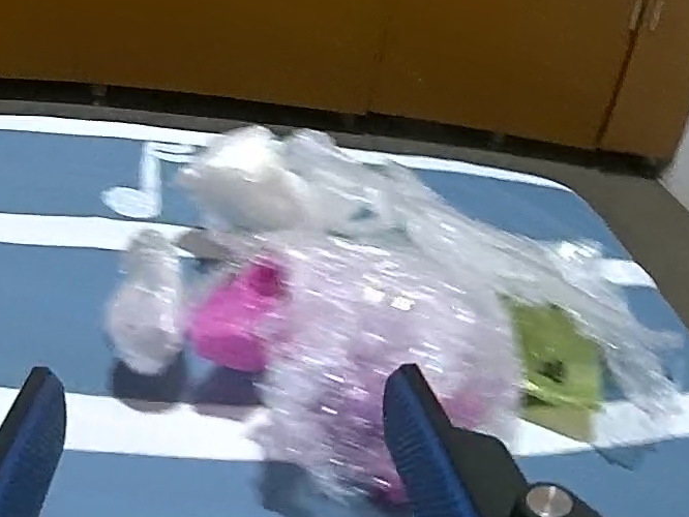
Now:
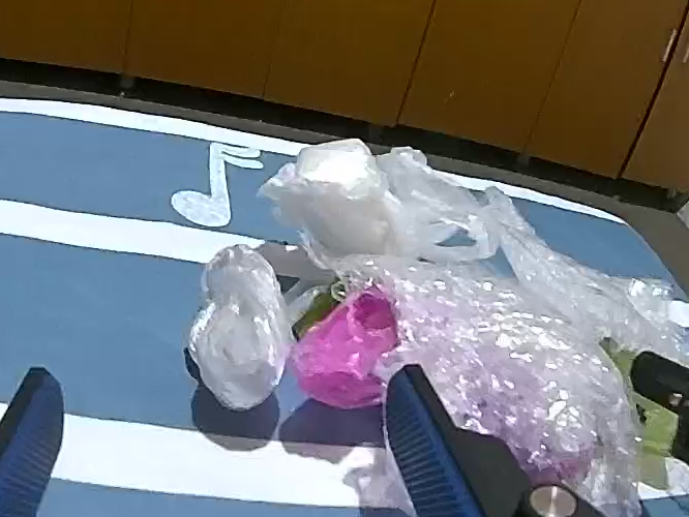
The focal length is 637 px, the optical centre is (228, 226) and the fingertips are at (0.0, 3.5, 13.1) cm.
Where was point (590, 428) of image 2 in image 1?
[461, 374]
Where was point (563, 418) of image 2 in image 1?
[423, 366]
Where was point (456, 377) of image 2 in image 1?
[330, 333]
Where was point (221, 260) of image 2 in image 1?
[134, 245]
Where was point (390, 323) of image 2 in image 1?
[277, 289]
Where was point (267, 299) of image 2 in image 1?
[168, 276]
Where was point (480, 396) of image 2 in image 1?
[354, 350]
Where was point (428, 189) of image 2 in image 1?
[333, 168]
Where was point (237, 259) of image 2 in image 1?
[146, 242]
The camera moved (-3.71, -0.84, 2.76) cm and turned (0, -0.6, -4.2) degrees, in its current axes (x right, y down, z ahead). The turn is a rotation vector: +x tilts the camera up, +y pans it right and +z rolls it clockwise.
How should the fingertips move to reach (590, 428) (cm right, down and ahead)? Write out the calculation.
Match in image 1: (461, 374)
Lens distortion: too large to triangulate
Depth by eye ≈ 16.0 cm
Right of the camera ≈ 10.7 cm
Down from the camera ≈ 6.0 cm
From the fingertips = (right, down, depth) - fingertips = (10.7, 6.0, 16.0) - (0.0, 3.5, 13.1) = (10.7, 2.5, 2.9) cm
Would closing now pinch that exact spot? no
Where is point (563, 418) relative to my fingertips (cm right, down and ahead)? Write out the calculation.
Match in image 1: (423, 366)
Lens distortion: too large to triangulate
Depth by eye ≈ 16.4 cm
Right of the camera ≈ 9.9 cm
Down from the camera ≈ 5.7 cm
From the fingertips = (right, down, depth) - fingertips = (9.9, 5.7, 16.4) - (0.0, 3.5, 13.1) = (9.9, 2.2, 3.3) cm
Would closing now pinch that exact spot? no
